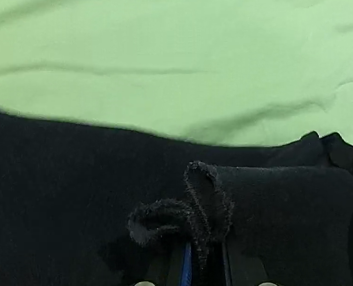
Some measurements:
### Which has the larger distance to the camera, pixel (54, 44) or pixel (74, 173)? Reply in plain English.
The more distant is pixel (54, 44).

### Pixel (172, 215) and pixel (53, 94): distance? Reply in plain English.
It's about 13.2cm.

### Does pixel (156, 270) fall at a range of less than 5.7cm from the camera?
No

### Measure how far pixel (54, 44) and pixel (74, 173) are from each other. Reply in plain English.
It's about 10.7cm.

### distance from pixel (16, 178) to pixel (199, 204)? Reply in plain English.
About 11.3cm apart.

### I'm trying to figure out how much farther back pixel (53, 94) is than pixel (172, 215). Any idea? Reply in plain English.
Something like 8.2cm.

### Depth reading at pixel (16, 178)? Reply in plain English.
The camera is 15.1cm from pixel (16, 178).

